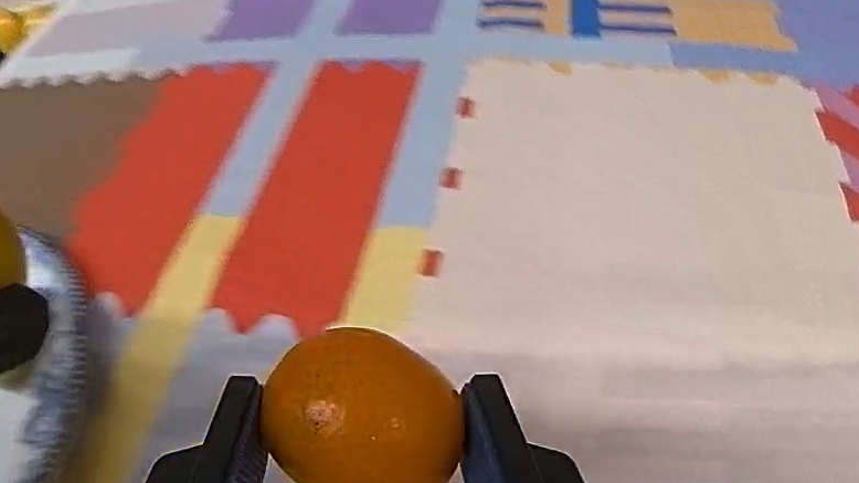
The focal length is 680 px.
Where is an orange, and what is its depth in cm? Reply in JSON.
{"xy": [361, 420], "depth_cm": 10.2}
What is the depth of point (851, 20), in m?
0.338
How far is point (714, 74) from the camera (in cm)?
32.2
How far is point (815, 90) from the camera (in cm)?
30.2
